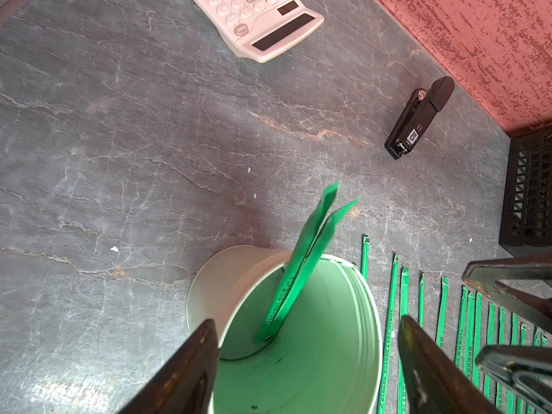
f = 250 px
object length the black stapler at (x=427, y=102) = 15 centimeters
the black stapler at (x=427, y=102) distance from viewpoint = 40 centimeters
